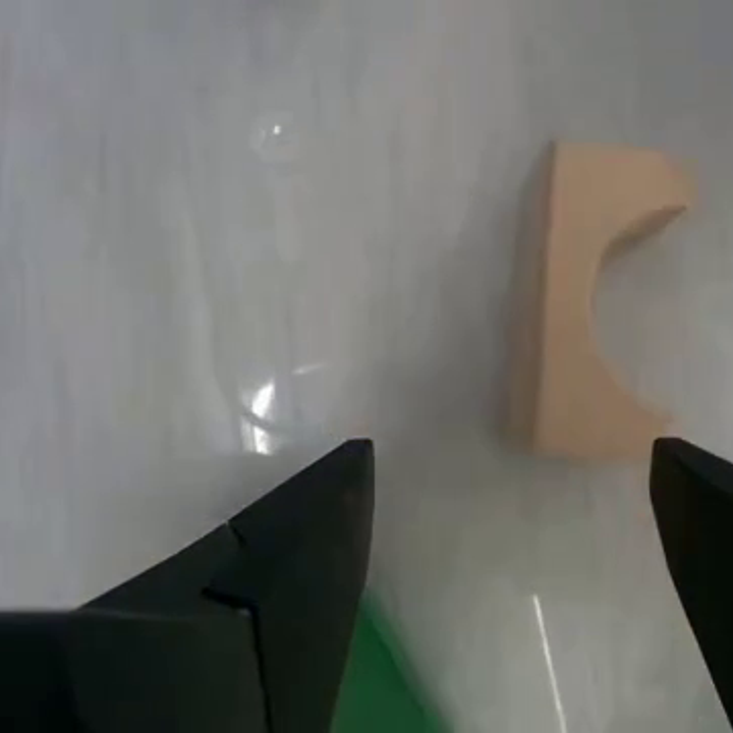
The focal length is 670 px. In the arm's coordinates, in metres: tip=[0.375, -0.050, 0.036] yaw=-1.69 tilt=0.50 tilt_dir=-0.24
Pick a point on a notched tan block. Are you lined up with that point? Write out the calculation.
Notched tan block: pixel (613, 192)
Going straight down, the gripper lands at: (499, 470)
Offset right in the image ~ 0.021 m
Offset up in the image ~ 0.056 m
Image right, in the arm's axes = (cos(yaw), sin(yaw)) = (cos(-1.69), sin(-1.69)) = (-0.119, -0.993)
Image up, in the arm's axes = (-sin(yaw), cos(yaw)) = (0.993, -0.119)
Move = offset right * image right + offset up * image up = 0.021 * (-0.119, -0.993) + 0.056 * (0.993, -0.119) = (0.053, -0.028) m
New position = tip + move = (0.375, -0.050) + (0.053, -0.028) = (0.428, -0.078) m
Distance to move = sqrt(0.053**2 + (-0.028)**2) = 0.060 m
Lined up (within 0.02 m)? 0.060 >= 0.02, so no
